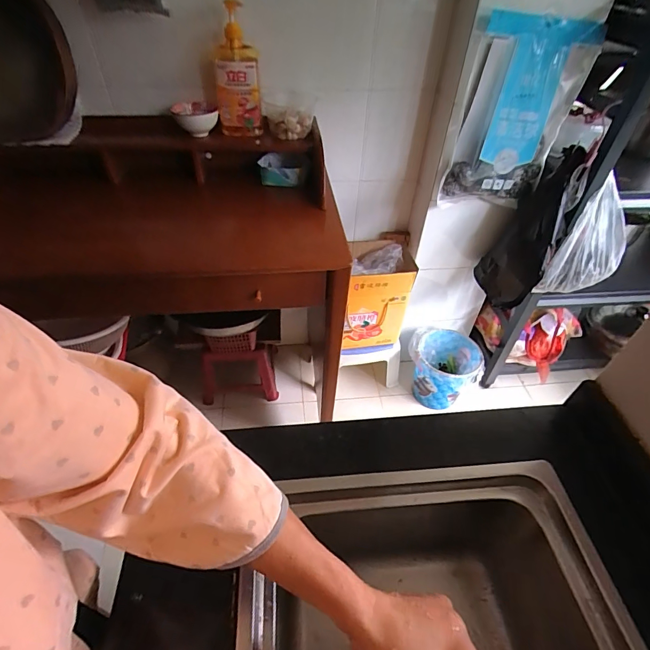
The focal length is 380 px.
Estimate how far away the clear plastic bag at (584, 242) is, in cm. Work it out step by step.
Edges: (613, 171), (535, 292)
Real size ≈ 37.7 cm
Size in pixels = √((613 − 535)² + (292 − 171)²) = 144 px
Distance from the camera = focal length × real size ÷ size in pixels = 380 × 37.7 ÷ 144 = 99.5 cm
